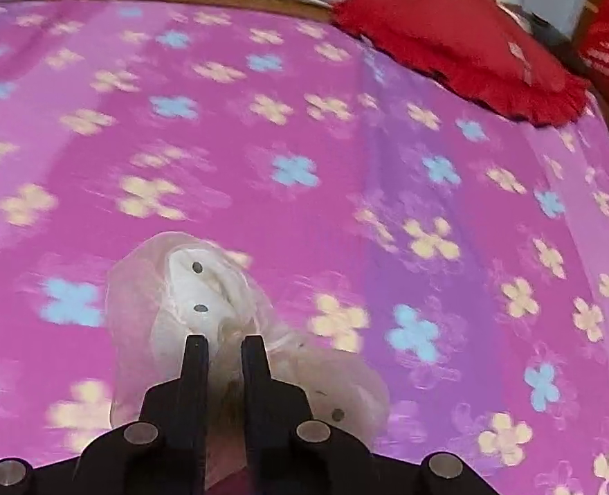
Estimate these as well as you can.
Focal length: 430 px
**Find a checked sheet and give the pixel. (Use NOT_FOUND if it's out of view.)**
NOT_FOUND

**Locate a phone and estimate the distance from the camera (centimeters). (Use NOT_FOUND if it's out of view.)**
NOT_FOUND

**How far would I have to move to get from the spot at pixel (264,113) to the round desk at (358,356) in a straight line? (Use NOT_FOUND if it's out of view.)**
NOT_FOUND

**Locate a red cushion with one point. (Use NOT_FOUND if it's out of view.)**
(460,48)

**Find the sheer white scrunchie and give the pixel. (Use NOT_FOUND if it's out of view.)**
(190,297)

